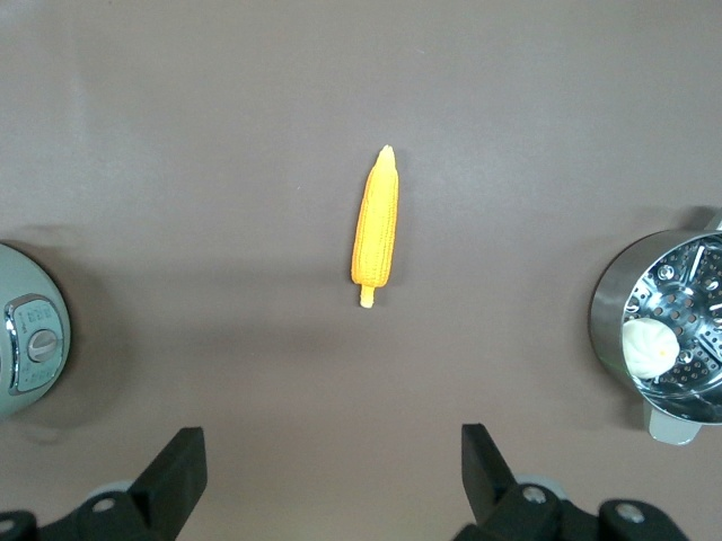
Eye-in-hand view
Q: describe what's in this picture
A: A yellow corn cob lies on a plain surface between a pale green rounded device with a dial on the left and a perforated metal container holding a white item on the right, with two dark gripper fingers at the bottom.
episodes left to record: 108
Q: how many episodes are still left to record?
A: There are 108 episodes left to record.
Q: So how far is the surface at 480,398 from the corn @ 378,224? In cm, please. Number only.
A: 28.8
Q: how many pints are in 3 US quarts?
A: There are 6 US pints in 3 US quarts.
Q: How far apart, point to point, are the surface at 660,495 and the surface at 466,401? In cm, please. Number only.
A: 31.8
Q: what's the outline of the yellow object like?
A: It's long and slim, tapering toward one end with a short stub at the other.
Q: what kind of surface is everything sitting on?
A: It's a plain, smooth grey-beige surface with a slight sheen.
